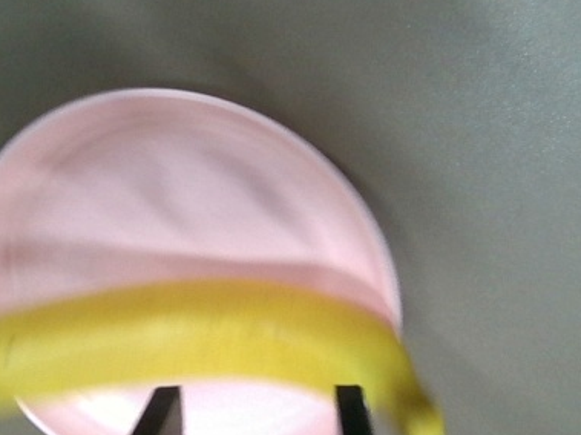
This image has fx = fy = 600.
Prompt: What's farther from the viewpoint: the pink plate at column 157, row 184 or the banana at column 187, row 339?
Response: pink plate

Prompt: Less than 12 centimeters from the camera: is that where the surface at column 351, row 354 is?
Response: No.

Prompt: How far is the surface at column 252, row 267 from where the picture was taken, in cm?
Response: 27.6

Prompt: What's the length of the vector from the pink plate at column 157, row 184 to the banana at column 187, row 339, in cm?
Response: 8.7

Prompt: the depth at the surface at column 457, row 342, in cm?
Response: 27.9

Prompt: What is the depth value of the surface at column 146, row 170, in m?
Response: 0.269

